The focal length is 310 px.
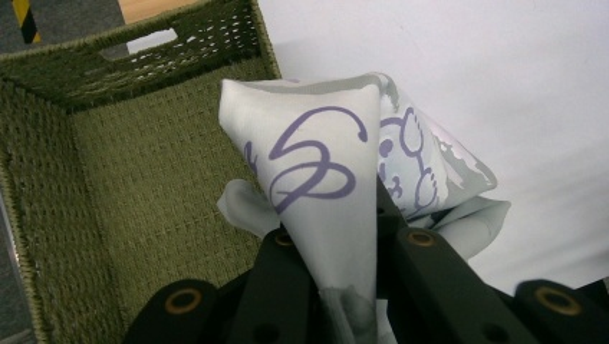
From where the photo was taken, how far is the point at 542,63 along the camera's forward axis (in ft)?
1.40

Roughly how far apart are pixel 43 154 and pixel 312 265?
366 mm

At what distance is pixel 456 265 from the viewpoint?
0.07 meters

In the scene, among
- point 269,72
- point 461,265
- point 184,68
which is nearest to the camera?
point 461,265

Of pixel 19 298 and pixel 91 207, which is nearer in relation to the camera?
pixel 91 207

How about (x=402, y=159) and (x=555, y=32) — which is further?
(x=555, y=32)

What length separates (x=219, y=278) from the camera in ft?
1.21

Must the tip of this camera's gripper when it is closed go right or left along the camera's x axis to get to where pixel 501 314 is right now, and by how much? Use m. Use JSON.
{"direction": "right", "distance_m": 0.023}

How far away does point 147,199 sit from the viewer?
1.232 ft

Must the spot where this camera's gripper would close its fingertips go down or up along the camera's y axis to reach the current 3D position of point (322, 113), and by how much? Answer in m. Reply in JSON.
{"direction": "up", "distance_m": 0.017}

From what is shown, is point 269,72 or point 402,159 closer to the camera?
point 402,159

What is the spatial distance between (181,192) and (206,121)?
3.66 inches

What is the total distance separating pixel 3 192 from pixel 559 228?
1.983 feet

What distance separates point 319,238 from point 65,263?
1.083ft

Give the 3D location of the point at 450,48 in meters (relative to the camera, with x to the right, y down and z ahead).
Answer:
(0.197, -0.169, 0.420)

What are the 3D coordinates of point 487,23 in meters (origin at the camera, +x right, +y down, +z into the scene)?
(0.252, -0.206, 0.427)

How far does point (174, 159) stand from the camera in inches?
14.99

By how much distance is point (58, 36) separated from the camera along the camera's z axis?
1061mm

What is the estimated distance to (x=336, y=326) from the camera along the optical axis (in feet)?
0.22

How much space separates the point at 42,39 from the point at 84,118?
3.288 feet

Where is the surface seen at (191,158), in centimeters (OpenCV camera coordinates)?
(-13.8, -1.7, 38.1)

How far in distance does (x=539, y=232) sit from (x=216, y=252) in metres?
0.41

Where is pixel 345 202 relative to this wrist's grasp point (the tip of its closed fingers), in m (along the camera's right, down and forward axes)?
(0.000, 0.005, -0.038)

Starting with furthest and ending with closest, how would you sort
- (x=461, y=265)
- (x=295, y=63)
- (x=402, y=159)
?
1. (x=295, y=63)
2. (x=402, y=159)
3. (x=461, y=265)

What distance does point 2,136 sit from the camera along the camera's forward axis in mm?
272

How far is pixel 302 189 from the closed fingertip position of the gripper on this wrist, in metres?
0.04

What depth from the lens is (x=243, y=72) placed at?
0.39 metres
